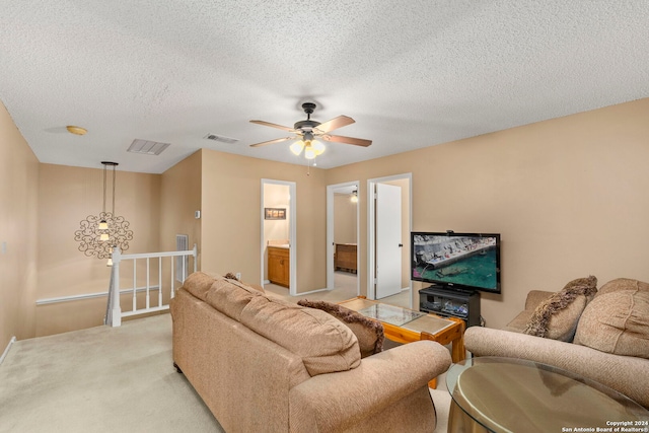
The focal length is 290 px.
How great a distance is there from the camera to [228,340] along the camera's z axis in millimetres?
1686

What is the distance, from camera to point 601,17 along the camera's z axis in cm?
161

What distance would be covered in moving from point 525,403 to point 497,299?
8.47 ft

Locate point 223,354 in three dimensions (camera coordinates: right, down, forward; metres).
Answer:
(-0.60, 0.82, 1.73)

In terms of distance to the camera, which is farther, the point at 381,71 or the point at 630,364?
the point at 381,71

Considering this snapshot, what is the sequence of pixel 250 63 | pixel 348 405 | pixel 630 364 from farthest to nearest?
1. pixel 250 63
2. pixel 630 364
3. pixel 348 405

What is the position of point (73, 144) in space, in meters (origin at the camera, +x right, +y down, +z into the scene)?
(-3.55, -1.02, 4.14)

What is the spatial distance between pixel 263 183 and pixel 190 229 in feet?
4.60

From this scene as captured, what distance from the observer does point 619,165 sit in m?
2.76

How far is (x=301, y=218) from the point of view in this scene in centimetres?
550

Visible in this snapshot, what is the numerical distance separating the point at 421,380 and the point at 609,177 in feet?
9.36

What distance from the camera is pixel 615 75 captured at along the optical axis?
2.23 meters

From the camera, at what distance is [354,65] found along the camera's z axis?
2.09 meters

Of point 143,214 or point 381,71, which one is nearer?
point 381,71

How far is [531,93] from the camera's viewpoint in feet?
8.39

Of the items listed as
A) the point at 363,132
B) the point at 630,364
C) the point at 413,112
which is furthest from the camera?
the point at 363,132

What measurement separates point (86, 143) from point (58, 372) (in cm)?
301

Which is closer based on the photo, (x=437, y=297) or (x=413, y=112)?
(x=413, y=112)

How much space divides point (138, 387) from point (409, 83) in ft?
10.7

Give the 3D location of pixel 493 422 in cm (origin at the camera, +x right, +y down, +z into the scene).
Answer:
(67, 81, 115)

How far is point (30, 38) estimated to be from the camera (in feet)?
5.81

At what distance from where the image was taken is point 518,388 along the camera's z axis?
4.61 feet

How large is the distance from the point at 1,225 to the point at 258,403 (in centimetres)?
309
